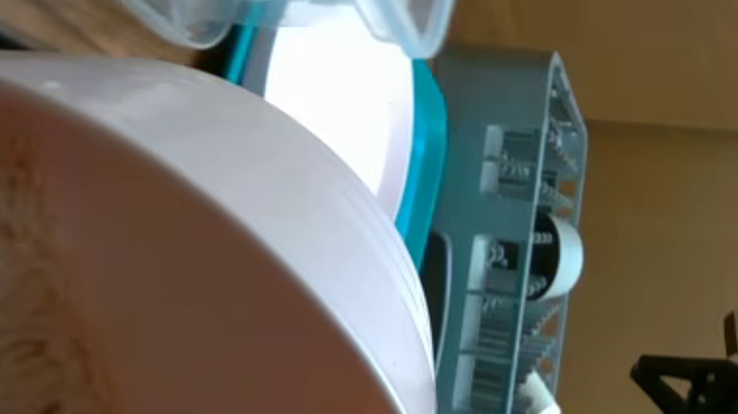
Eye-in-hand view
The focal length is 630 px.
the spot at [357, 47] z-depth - 0.377 m
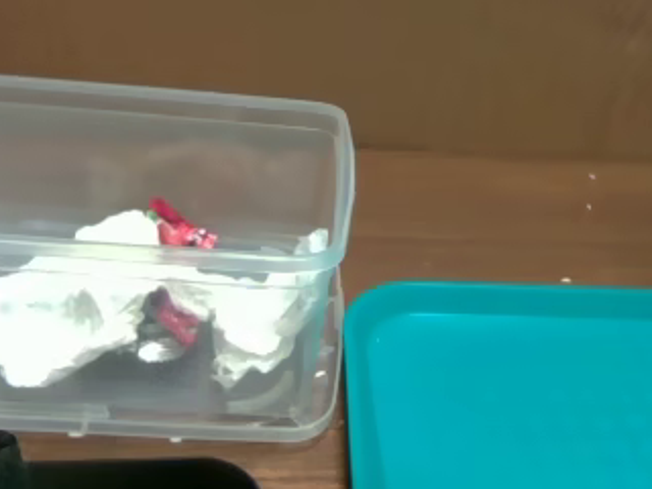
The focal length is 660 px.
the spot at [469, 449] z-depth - 0.312 m
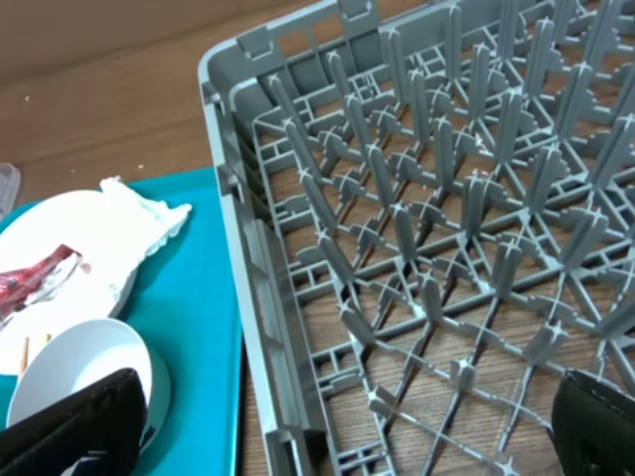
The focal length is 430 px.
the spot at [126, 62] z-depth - 0.587 m
